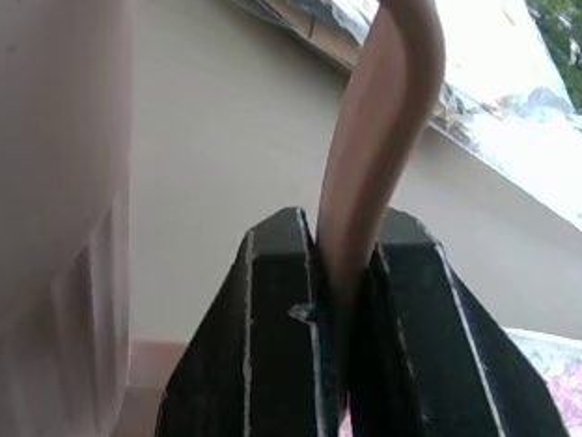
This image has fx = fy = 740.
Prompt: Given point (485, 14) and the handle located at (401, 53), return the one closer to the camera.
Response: The handle located at (401, 53).

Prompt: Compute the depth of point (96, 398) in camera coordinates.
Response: About 10.0 centimetres.

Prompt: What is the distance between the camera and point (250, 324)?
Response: About 6.8 centimetres.

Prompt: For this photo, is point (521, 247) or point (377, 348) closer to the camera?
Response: Point (377, 348).

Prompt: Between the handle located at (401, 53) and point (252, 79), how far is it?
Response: About 28.4 centimetres.

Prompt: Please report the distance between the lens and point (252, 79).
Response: About 34.0 centimetres.

